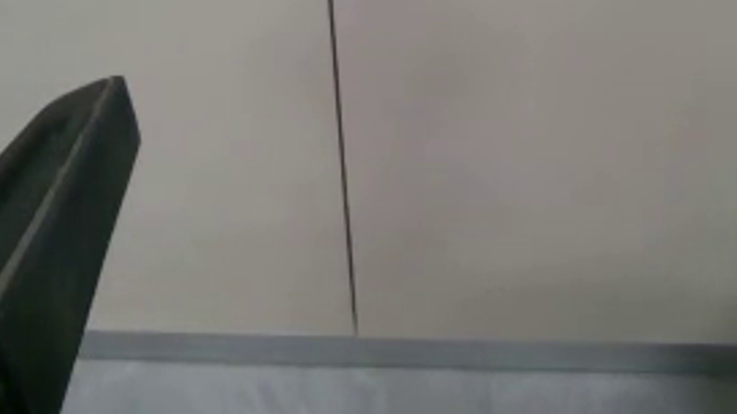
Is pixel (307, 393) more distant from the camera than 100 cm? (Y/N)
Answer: N
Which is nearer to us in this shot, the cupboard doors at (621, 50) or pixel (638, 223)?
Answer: cupboard doors at (621, 50)
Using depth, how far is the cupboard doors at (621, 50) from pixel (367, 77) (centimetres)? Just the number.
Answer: 16.2
